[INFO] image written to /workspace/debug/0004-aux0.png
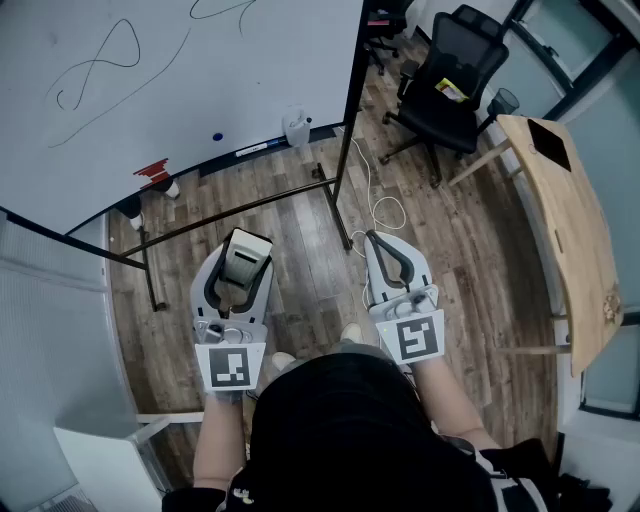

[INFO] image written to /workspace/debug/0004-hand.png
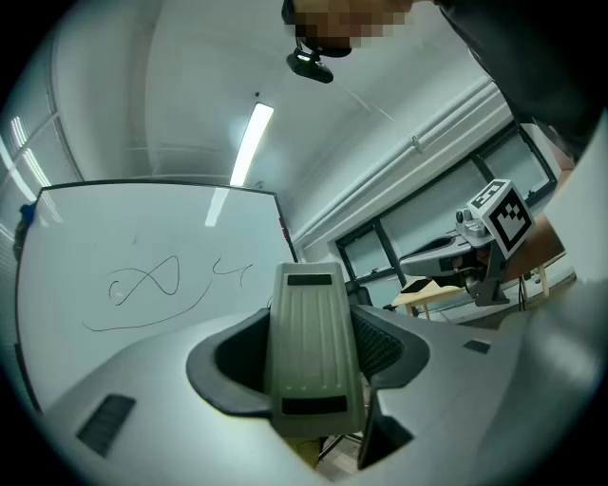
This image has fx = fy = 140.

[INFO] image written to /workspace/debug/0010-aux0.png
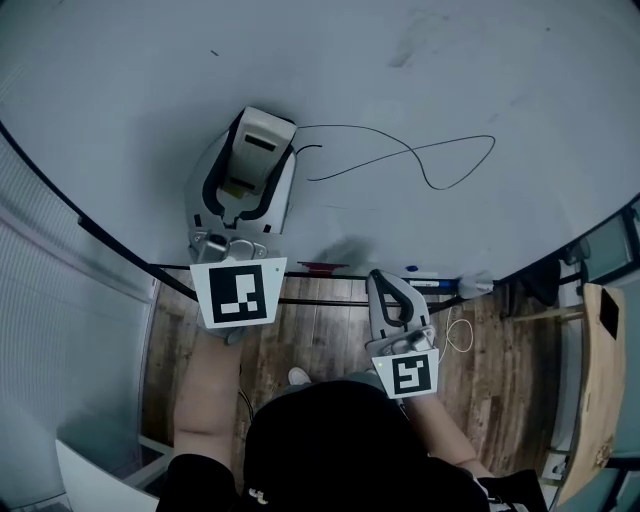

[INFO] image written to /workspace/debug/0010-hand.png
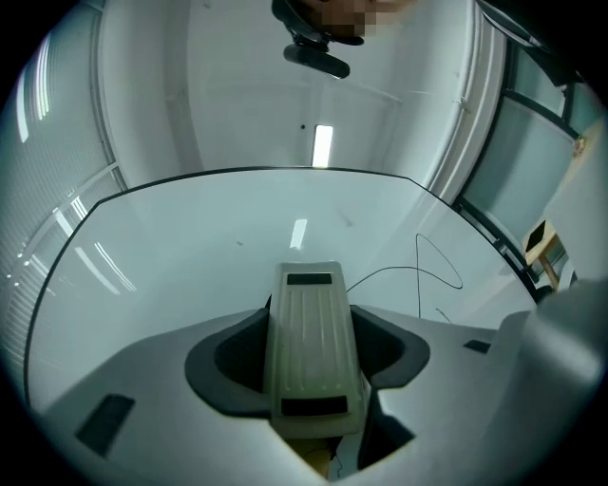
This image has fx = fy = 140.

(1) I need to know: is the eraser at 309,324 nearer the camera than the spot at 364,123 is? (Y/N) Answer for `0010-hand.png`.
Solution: Y.
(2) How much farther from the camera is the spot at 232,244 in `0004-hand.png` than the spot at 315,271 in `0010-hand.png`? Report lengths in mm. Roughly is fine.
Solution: 431 millimetres.
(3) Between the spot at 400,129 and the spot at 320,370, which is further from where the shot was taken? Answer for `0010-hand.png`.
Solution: The spot at 400,129.
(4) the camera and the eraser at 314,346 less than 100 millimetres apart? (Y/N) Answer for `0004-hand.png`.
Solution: Y.
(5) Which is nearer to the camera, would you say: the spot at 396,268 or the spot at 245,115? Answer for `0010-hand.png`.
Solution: The spot at 396,268.
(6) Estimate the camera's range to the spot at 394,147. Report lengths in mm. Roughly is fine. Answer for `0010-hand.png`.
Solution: Roughly 1773 millimetres.
